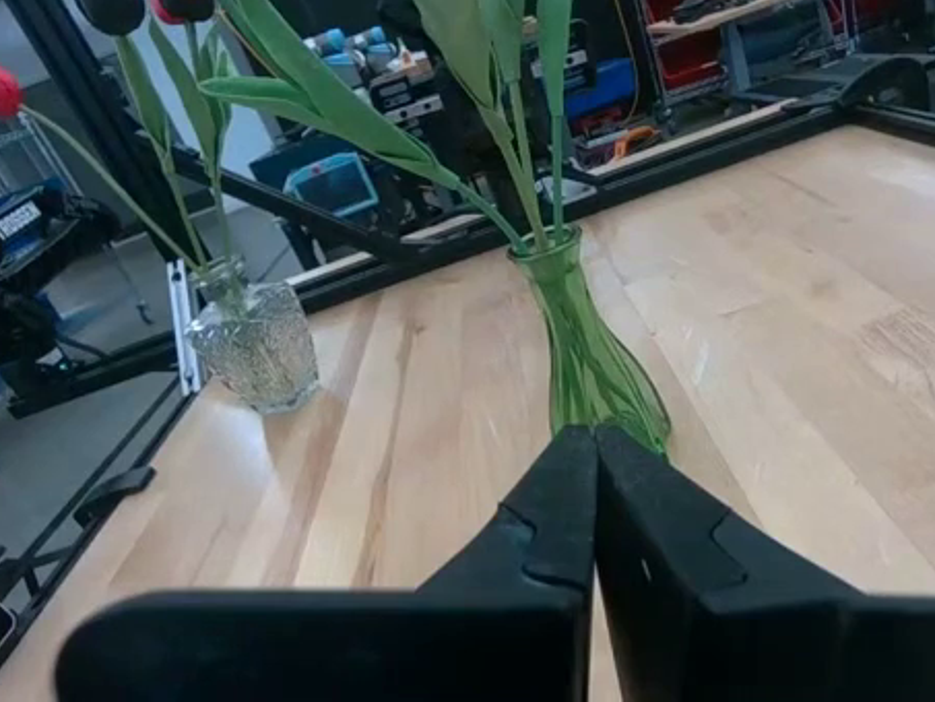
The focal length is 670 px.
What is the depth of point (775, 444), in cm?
32.4
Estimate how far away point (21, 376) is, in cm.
74.5
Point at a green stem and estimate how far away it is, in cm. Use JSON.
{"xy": [170, 244], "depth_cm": 64.0}
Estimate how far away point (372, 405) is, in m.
0.505
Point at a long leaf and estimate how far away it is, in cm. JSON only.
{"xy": [450, 19], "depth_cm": 24.3}
